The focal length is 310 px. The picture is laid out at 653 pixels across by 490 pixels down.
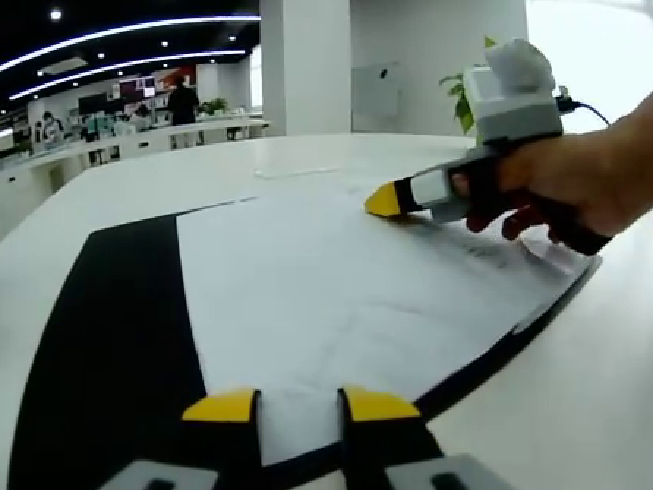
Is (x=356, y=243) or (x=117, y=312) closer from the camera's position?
(x=117, y=312)

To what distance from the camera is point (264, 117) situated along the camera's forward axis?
2988 millimetres

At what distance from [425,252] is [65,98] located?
7.564 m

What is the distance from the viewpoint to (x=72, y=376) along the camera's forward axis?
11.0 cm

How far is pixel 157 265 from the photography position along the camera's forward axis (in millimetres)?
220

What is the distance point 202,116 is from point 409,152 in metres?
4.586

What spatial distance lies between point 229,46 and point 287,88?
441.9 cm

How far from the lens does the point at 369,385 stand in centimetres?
12.3

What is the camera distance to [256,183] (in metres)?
0.439

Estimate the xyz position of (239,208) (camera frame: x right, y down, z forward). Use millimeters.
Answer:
(-96, -41, 330)

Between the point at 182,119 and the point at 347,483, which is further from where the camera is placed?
the point at 182,119

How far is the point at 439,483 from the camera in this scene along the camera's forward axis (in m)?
0.050

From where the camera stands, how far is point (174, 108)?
3.676 metres

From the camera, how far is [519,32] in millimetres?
1692

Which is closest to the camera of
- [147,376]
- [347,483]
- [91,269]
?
[347,483]

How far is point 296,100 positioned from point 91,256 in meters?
2.734

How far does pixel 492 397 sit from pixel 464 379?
0.017 m

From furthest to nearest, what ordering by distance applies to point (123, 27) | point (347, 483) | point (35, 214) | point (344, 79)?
point (123, 27)
point (344, 79)
point (35, 214)
point (347, 483)

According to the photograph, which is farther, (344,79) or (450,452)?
(344,79)

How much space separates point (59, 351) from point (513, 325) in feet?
0.873

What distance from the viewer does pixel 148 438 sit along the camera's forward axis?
0.302ft

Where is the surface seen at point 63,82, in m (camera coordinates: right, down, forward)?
(-5.431, -3.544, 4.017)

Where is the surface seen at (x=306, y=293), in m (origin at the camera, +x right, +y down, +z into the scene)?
(-0.012, 0.029, 0.187)
